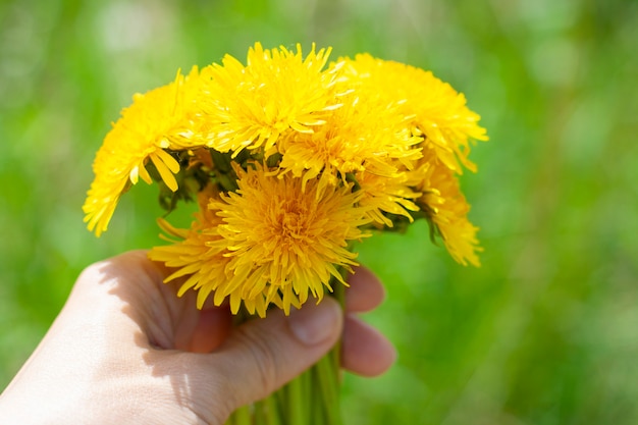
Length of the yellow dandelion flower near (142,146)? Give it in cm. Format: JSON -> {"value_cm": 5.2}
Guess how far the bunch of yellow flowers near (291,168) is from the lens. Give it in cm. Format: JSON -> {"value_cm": 24.1}
